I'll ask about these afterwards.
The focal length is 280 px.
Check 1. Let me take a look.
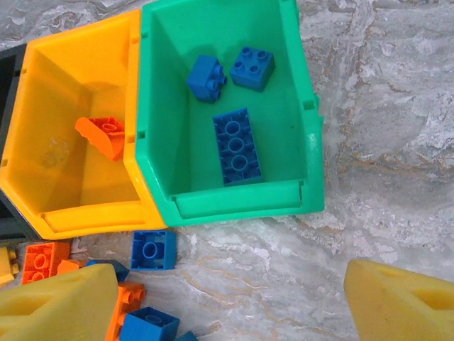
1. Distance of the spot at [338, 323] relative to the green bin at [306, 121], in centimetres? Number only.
14.6
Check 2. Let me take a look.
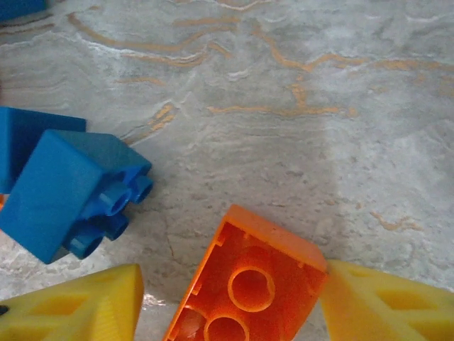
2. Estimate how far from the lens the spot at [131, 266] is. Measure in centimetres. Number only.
8.6
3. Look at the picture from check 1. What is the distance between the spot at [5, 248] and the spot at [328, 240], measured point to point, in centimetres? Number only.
31.0
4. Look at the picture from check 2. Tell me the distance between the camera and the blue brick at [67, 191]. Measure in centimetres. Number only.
7.1
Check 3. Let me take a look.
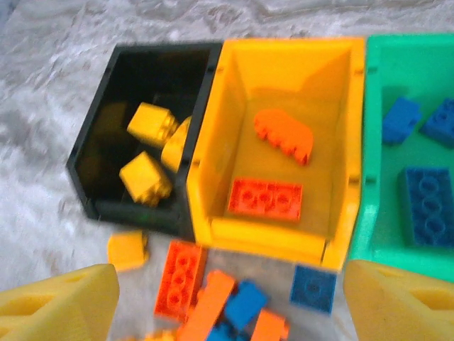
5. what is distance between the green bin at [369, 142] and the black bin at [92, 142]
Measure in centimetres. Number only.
23.8
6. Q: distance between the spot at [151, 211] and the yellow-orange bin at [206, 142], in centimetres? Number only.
8.5
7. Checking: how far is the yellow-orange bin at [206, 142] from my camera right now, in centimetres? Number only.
21.8
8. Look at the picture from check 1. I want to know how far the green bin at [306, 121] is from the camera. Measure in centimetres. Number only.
16.4
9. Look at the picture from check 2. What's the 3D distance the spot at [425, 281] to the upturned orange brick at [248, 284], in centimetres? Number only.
5.9
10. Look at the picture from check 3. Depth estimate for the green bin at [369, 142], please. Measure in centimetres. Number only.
18.6
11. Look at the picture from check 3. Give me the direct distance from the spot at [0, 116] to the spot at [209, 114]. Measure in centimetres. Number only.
38.4
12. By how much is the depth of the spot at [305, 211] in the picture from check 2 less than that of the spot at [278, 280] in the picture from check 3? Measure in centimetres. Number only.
15.0
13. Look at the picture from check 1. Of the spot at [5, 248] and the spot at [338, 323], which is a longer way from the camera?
spot at [5, 248]
